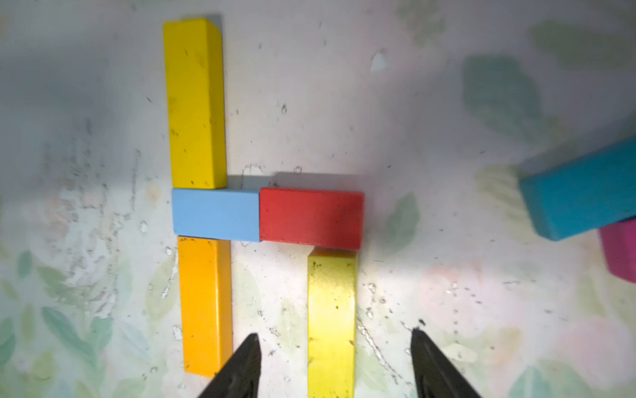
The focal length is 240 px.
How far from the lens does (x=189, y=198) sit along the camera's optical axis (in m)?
0.156

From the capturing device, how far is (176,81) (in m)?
0.149

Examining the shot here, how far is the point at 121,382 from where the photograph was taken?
209 mm

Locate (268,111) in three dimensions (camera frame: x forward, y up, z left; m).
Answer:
(0.152, 0.050, 0.030)

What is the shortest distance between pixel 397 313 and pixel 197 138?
15.8 cm

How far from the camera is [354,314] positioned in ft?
0.459

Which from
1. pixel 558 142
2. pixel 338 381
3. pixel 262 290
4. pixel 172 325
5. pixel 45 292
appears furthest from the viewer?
pixel 45 292

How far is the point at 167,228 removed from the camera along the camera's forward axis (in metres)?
0.181

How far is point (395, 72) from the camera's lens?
13.3 centimetres

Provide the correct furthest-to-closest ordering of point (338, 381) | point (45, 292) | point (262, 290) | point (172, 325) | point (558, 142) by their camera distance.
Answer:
point (45, 292)
point (172, 325)
point (262, 290)
point (338, 381)
point (558, 142)

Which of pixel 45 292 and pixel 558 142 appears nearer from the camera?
pixel 558 142

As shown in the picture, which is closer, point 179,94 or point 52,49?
point 179,94

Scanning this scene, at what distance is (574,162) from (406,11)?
0.113 m

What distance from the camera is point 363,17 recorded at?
134mm

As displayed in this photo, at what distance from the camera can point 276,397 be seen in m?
0.175

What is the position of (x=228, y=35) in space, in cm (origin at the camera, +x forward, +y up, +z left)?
(15.3, 9.4, 5.5)

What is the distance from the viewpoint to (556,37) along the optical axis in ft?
0.375

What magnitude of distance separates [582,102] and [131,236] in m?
0.290

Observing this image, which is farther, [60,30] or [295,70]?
[60,30]

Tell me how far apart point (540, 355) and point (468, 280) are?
54 millimetres

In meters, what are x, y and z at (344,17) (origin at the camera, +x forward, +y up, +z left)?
(0.137, 0.095, -0.015)

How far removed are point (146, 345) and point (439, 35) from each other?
28.4cm

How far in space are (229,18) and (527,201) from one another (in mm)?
196
